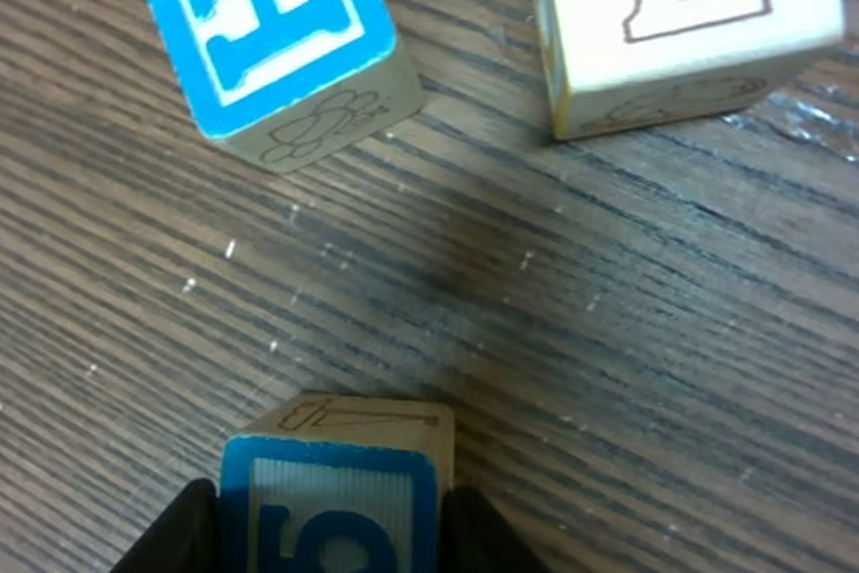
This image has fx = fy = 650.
Left or right: where is the white cube at (689, 12) relative to the jaws? Use a full sentence.
Answer:
Aligning the TCP with the white cube at (689, 12) requires a shift to the right.
Still short of the blue-faced cube at (288, 54) after the jaws advance 5cm straight ahead? Return a boolean.
Answer:
false
In the tool frame, what is the left/right and up/down move toward the blue-faced cube at (288, 54)? Use a full sentence.
Answer:
Getting the TCP in line with the blue-faced cube at (288, 54) takes 0.8cm left and 6.3cm up.
Quick check: fingertips to the white cube at (689, 12), along the approach axis, how far? Use a full sentence.
Answer:
The white cube at (689, 12) lies ahead of the gripper tips, along the gripper axis, by 1.0cm.
